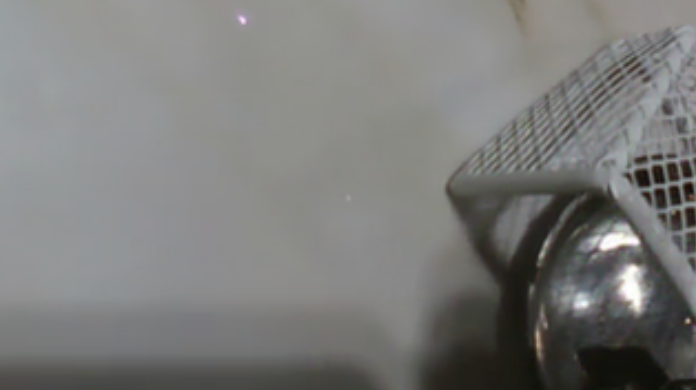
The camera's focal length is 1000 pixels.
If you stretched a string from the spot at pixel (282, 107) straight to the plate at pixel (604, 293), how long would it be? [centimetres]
About 8.5 cm.
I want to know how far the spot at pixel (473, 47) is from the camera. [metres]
About 0.224 m.
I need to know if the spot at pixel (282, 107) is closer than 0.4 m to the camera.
Yes.
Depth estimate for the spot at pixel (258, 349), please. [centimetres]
About 20.3 cm.
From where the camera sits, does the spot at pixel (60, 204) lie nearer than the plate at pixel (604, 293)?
Yes.
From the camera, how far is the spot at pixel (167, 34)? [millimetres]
About 198 mm.
